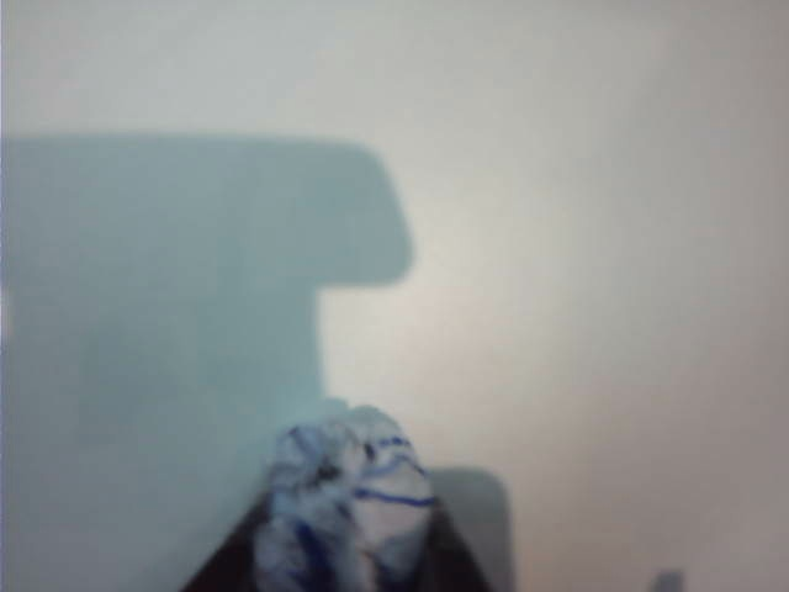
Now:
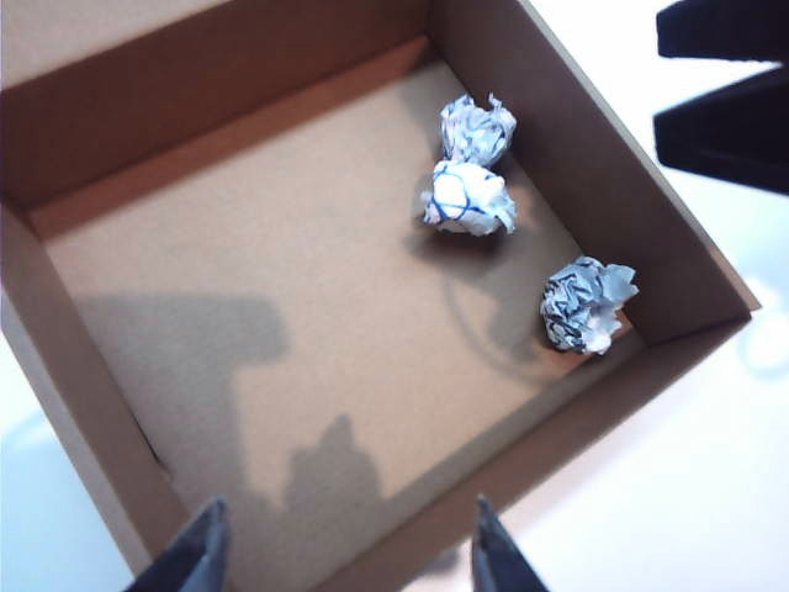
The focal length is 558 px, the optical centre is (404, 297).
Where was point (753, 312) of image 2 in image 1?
out of view
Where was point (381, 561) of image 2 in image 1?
out of view
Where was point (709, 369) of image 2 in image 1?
out of view
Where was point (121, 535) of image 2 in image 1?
out of view
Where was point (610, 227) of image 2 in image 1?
out of view
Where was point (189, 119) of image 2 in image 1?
out of view
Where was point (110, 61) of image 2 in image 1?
out of view
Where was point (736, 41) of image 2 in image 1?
moved
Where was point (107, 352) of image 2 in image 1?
out of view
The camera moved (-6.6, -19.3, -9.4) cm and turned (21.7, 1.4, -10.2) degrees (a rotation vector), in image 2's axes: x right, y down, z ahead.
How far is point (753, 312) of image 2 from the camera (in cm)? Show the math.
In image 1: out of view, so can't triangulate
Depth ~ 19.4 cm
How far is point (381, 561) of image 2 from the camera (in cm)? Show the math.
In image 1: out of view, so can't triangulate
Depth ~ 19.0 cm
